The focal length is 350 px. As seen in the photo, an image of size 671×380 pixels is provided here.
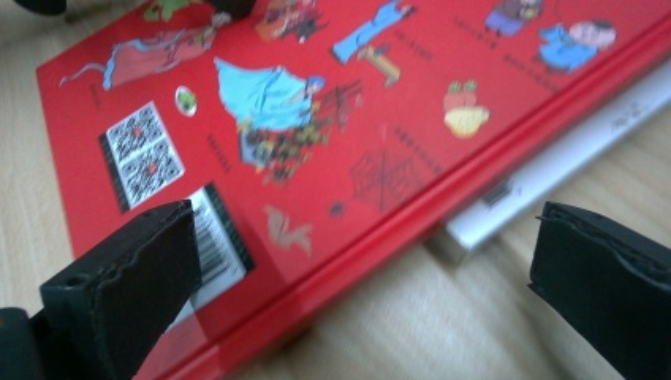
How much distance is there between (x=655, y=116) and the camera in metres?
0.125

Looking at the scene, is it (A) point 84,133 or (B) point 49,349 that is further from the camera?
(A) point 84,133

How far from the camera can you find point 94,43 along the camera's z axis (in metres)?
0.160

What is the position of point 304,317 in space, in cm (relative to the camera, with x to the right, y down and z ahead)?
(-0.8, 3.3, 8.7)

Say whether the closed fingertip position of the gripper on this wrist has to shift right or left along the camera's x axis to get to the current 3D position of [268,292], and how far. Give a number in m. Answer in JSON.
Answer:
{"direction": "left", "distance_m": 0.026}

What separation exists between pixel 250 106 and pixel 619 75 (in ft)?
0.371

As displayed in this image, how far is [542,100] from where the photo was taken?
0.321 ft

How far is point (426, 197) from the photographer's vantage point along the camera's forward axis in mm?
93

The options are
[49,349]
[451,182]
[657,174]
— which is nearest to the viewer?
[49,349]

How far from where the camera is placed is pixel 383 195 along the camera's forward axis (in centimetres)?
9.5

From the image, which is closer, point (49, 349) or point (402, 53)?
point (49, 349)

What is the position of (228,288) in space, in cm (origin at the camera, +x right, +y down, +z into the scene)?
(-2.8, 2.6, 9.0)

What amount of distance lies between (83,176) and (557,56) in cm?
16.4

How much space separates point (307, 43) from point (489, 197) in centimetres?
8.4

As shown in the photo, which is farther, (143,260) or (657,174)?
(657,174)

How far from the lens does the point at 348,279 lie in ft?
0.289

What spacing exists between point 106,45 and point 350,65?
119mm

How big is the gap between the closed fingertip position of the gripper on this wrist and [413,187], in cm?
2.4

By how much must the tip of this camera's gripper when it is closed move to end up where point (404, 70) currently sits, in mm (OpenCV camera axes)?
(14, -46, 1)

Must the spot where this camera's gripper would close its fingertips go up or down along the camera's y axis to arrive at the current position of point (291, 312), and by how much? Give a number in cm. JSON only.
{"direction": "down", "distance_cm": 2.5}

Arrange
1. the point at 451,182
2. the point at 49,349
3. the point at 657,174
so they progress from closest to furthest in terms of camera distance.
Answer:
the point at 49,349, the point at 451,182, the point at 657,174

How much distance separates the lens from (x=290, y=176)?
10.4 centimetres

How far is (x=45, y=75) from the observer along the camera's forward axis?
159 mm

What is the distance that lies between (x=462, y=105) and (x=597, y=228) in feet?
0.167

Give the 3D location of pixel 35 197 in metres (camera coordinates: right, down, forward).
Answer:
(-0.122, 0.003, 0.139)

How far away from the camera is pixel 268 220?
0.325 feet

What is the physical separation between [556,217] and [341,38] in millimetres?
92
